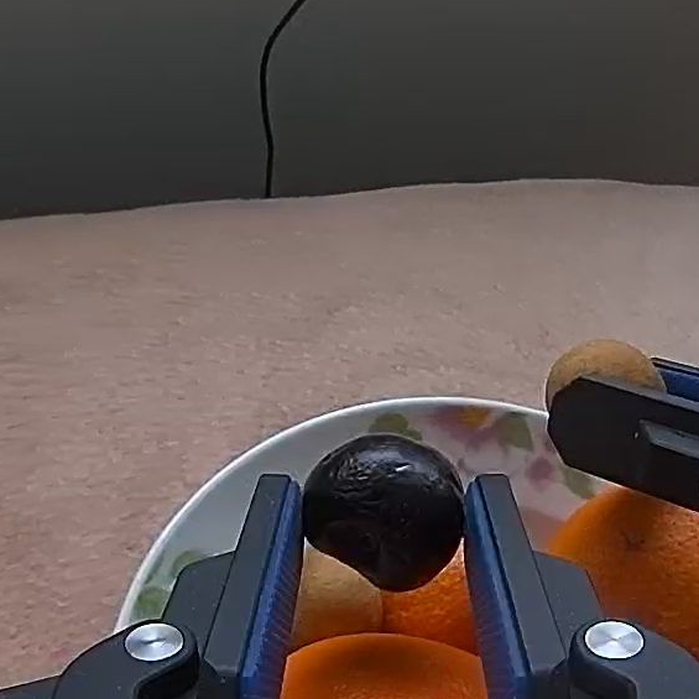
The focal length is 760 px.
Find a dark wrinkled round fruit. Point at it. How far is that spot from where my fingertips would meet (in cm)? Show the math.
Where the fingertips would meet: at (382, 499), depth ≈ 13.1 cm
Dark wrinkled round fruit: at (382, 514), depth ≈ 11.7 cm
Ahead = object depth − fingertip depth = 11.7 − 13.1 = -1.4 cm
Right of the fingertips ≈ 0.0 cm
Down from the fingertips ≈ -0.1 cm
Straight-line distance = √(ahead² + right² + down²) = √((-1.4)² + 0.0² + (-0.1)²) = 1.4 cm
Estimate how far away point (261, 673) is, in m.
0.078
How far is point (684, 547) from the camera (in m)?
0.147
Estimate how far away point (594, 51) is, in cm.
49.7
